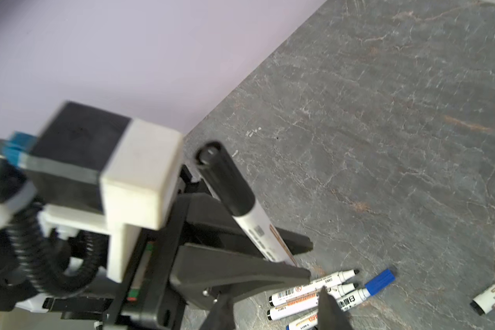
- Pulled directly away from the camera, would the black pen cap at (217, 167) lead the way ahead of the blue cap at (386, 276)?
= no
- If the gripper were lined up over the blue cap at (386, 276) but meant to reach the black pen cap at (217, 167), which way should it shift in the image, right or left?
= left
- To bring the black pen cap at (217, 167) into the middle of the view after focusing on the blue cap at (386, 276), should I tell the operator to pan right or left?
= left
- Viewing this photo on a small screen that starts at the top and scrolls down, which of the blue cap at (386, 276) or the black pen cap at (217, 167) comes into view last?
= the blue cap
